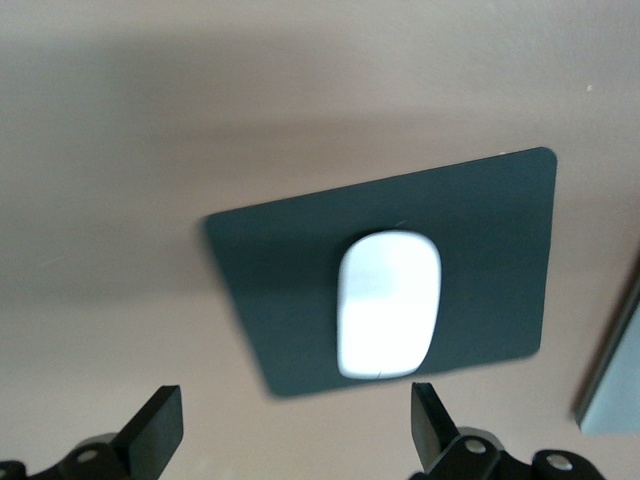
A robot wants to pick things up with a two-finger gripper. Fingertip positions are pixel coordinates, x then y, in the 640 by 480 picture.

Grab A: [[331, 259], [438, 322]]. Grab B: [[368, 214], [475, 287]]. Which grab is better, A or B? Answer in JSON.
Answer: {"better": "A", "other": "slips"}

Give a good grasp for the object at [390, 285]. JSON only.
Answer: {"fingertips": [[321, 307], [445, 303]]}

